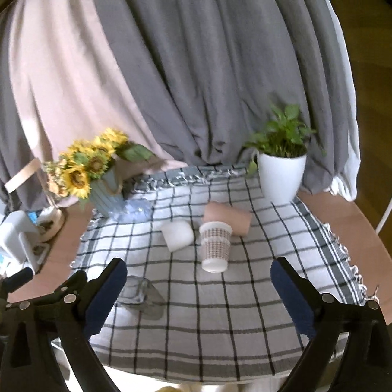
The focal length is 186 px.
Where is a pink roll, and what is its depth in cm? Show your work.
Position in the image: (230, 219)
Endpoints: (204, 211), (250, 226)
Size in pixels = √((250 - 204)² + (226 - 211)²) = 48 px
Real size ≈ 10.8 cm
Depth = focal length · real size / size in pixels = 186 · 10.8 / 48 = 41.9 cm
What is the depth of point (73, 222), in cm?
59.8
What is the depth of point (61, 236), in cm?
54.7
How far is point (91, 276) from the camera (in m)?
0.39
